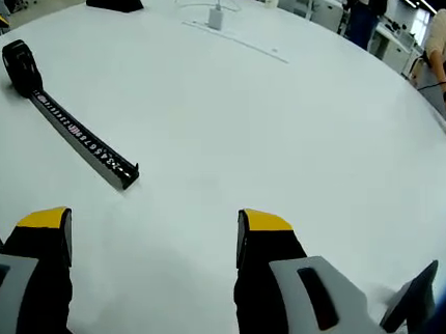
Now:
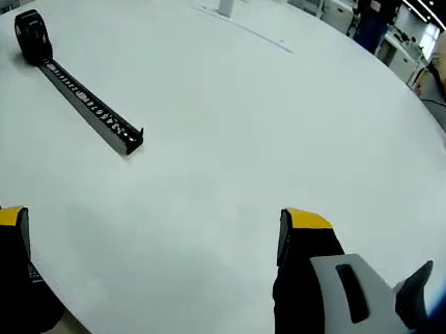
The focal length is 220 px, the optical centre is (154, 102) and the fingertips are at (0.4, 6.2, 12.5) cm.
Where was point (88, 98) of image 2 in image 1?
[81, 131]
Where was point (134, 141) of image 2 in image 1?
[130, 176]
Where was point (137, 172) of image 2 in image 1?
[135, 205]
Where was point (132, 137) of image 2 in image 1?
[128, 171]
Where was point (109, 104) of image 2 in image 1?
[101, 138]
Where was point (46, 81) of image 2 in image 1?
[38, 114]
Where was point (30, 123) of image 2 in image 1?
[25, 160]
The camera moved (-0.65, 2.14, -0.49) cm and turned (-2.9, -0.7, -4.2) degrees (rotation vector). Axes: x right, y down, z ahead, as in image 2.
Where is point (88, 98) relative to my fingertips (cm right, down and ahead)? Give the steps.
In image 1: (81, 131)
Lens distortion: too large to triangulate
Depth by eye ≈ 27.2 cm
Right of the camera ≈ -8.4 cm
Down from the camera ≈ -0.6 cm
From the fingertips = (right, down, depth) - fingertips = (-8.4, -0.6, 27.2) - (0.4, 6.2, 12.5) = (-8.8, -6.8, 14.7) cm
Is that point where the fingertips would close? no
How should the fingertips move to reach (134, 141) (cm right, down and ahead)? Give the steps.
In image 1: (130, 176)
Lens distortion: too large to triangulate
Depth by eye ≈ 21.9 cm
Right of the camera = (x - centre x) * depth / focal length = (134 - 154) * 21.9 / 220 = -2.0 cm
Down from the camera = (y - centre y) * depth / focal length = (141 - 102) * 21.9 / 220 = 3.9 cm
From the fingertips = (right, down, depth) - fingertips = (-2.0, 3.9, 21.9) - (0.4, 6.2, 12.5) = (-2.4, -2.3, 9.4) cm
Is that point where the fingertips would close? no
